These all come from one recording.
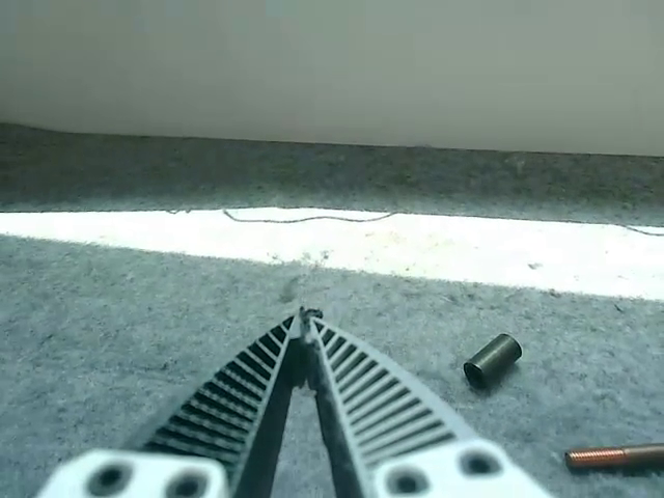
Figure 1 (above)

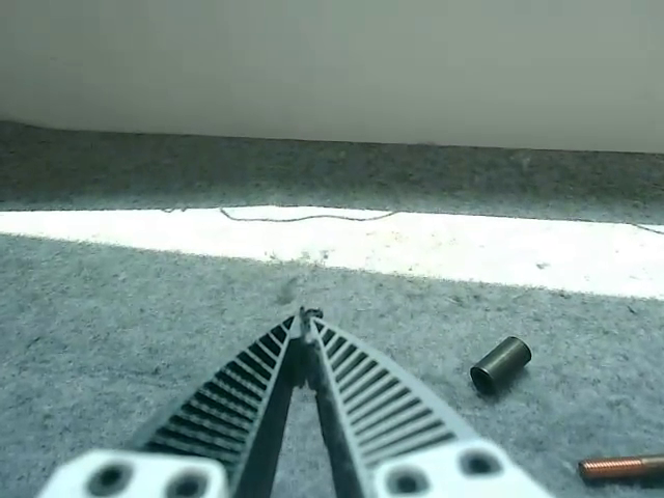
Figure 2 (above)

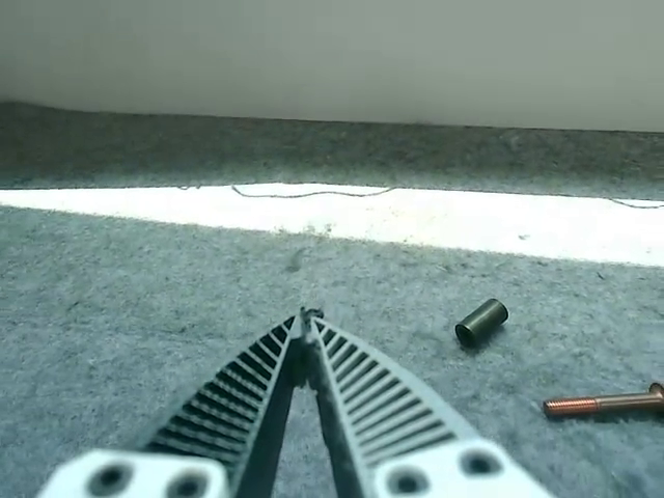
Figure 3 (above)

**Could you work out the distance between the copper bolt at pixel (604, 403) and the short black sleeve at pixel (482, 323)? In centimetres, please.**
Somewhere around 8.0 cm.

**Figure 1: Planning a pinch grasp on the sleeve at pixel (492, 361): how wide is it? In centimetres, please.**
The sleeve at pixel (492, 361): about 2.0 cm.

